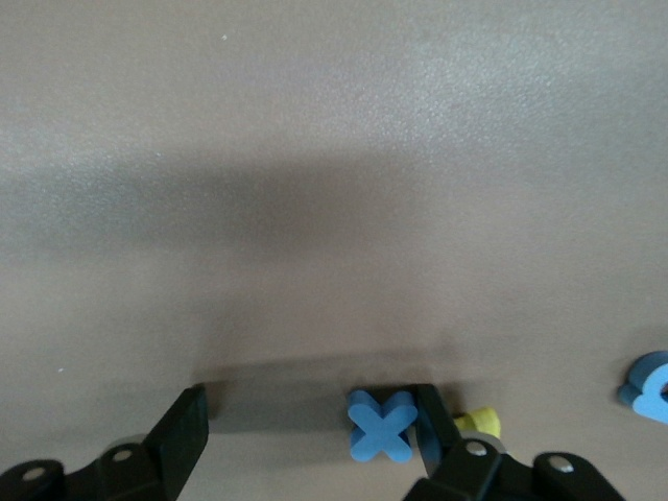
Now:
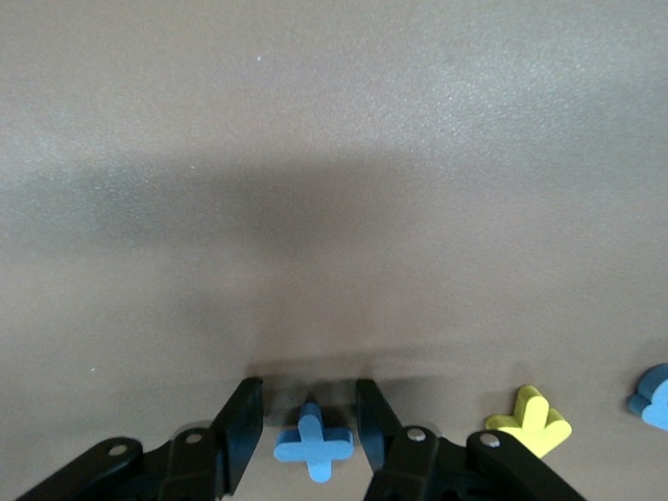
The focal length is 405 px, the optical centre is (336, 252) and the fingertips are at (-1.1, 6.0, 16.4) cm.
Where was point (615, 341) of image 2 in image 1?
[604, 330]
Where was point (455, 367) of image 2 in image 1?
[446, 365]
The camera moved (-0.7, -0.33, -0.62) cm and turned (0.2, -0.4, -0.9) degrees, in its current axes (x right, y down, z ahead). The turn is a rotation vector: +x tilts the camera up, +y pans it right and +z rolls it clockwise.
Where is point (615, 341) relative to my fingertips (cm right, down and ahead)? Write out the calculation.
Same point in image 1: (604, 330)
Lens distortion: small
With the camera's turn undone = (604, 330) rotated by (-0.2, 0.4, 0.9) degrees = (607, 336)
Shift in x = 607 - 615 = -8 px, too small to triangulate
Estimated depth ~ 14.5 cm
Right of the camera ~ 10.1 cm
Down from the camera ~ 3.3 cm
From the fingertips = (right, down, depth) - fingertips = (10.1, 3.3, 14.5) - (-1.1, 6.0, 16.4) = (11.2, -2.7, -1.9) cm
Between the fingers? no
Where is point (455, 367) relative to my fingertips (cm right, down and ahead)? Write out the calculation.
Same point in image 1: (446, 365)
Lens distortion: small
With the camera's turn undone = (446, 365) rotated by (-0.2, 0.4, 0.9) degrees = (447, 368)
Shift in x = 447 - 455 = -8 px, too small to triangulate
Estimated depth ~ 14.9 cm
Right of the camera = (x - centre x) * depth / focal length = (455 - 336) * 14.9 / 405 = 4.4 cm
Down from the camera = (y - centre y) * depth / focal length = (367 - 252) * 14.9 / 405 = 4.2 cm
From the fingertips = (right, down, depth) - fingertips = (4.4, 4.2, 14.9) - (-1.1, 6.0, 16.4) = (5.5, -1.8, -1.5) cm
Between the fingers? no
